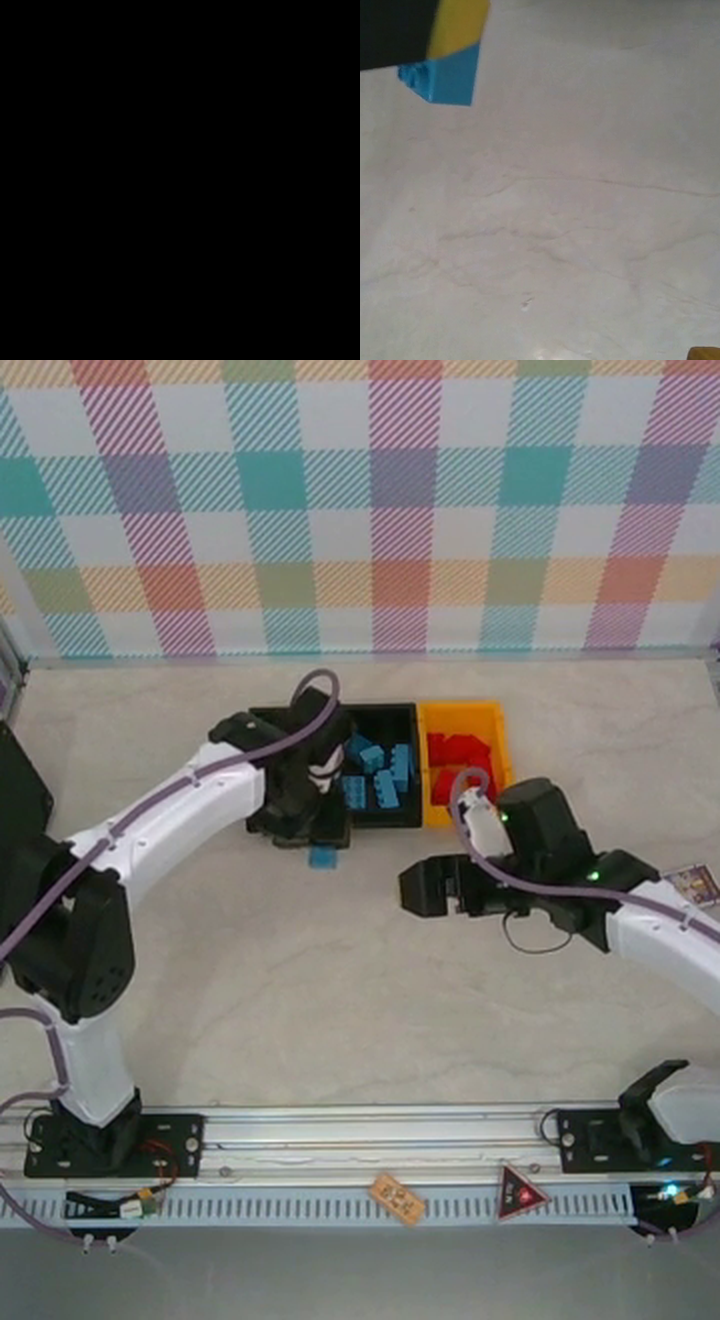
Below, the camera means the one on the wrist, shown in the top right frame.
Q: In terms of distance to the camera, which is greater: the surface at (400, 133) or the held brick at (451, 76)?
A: surface at (400, 133)
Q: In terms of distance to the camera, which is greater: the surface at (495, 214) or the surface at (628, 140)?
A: surface at (495, 214)
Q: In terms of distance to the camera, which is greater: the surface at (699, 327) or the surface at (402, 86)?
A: surface at (402, 86)
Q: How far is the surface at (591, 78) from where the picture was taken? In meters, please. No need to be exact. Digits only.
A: 0.28
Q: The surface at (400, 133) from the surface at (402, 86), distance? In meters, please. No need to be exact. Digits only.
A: 0.04
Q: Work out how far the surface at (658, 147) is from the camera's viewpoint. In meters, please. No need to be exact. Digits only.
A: 0.24
